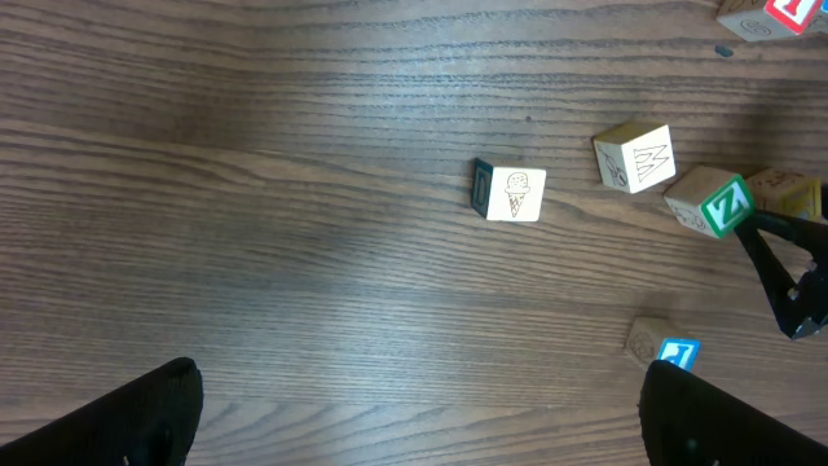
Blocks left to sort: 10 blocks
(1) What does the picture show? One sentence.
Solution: Several wooden toy blocks with letters and drawings lie on a wooden surface, with dark gripper parts at the edges.
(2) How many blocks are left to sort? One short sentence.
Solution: There are 10 blocks left to sort.
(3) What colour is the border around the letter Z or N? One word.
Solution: Green
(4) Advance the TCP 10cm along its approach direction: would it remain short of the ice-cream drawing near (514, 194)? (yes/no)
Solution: yes
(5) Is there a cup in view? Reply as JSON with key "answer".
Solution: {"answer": "no"}
